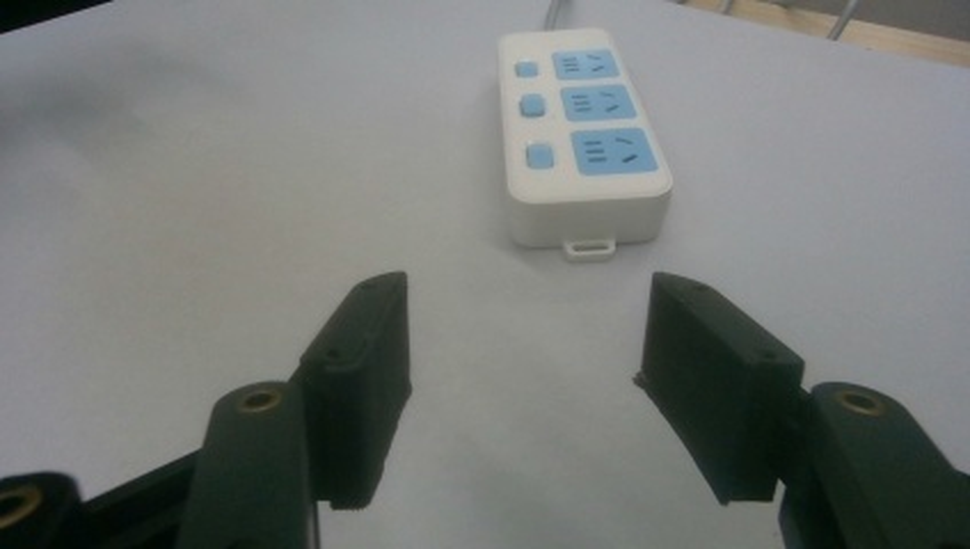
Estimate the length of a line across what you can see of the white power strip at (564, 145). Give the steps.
Actual span: about 6.9 cm
Edge pixels: (506, 149), (655, 140)
Span in pixels = sqrt((655 - 506)^2 + (149 - 140)^2) = 149 px
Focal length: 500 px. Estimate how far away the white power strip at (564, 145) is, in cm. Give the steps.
Depth = focal length * actual span / span in pixels = 500 * 6.9 / 149 = 23.2 cm
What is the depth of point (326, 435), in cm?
7.2
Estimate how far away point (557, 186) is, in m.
0.213
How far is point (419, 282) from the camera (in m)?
0.222
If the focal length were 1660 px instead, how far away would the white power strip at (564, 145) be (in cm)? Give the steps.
Depth = focal length * actual span / span in pixels = 1660 * 6.9 / 149 = 76.9 cm
